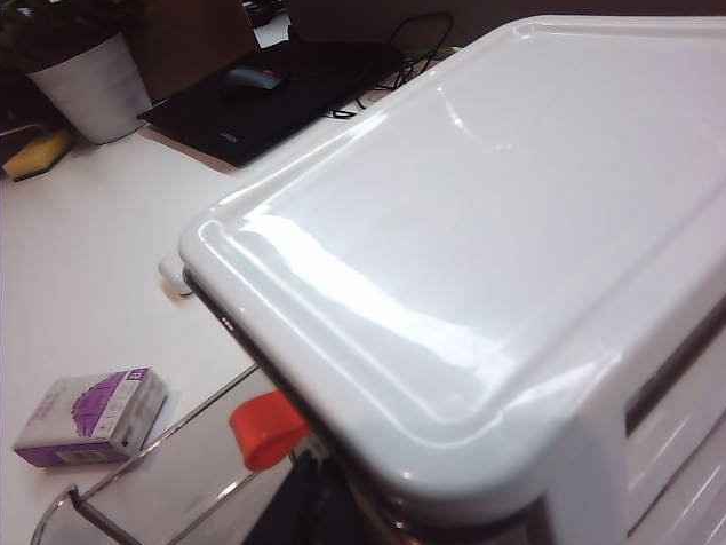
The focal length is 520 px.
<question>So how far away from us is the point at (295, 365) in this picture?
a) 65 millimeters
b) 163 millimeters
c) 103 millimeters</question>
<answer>c</answer>
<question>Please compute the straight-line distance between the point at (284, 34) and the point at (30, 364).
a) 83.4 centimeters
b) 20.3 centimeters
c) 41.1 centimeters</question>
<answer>a</answer>
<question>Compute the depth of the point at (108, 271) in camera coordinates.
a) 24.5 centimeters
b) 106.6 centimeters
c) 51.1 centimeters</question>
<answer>c</answer>
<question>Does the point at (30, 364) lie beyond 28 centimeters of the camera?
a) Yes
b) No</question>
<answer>a</answer>
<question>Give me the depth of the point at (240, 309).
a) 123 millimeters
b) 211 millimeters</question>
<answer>a</answer>
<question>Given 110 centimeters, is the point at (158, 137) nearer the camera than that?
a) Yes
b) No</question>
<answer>a</answer>
